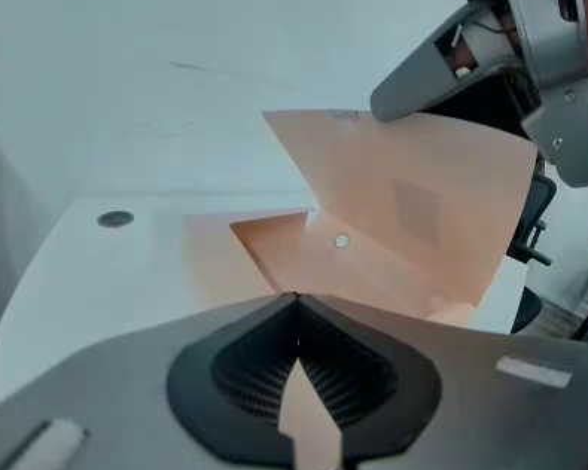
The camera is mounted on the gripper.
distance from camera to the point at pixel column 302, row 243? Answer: 413 mm
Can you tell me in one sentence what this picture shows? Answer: A robot gripper is in the foreground of a white table, where an open peach-coloured folder or box has its flap held up by another robot arm.
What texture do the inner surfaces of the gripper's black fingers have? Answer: Rows of small bumps or ridges
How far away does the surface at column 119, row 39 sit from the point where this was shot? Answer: 273 mm
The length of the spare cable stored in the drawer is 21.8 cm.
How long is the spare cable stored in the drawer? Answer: 21.8 cm
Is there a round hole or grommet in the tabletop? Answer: Yes, there is a dark round one on the left side of the table.
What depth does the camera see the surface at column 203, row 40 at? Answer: 358 mm
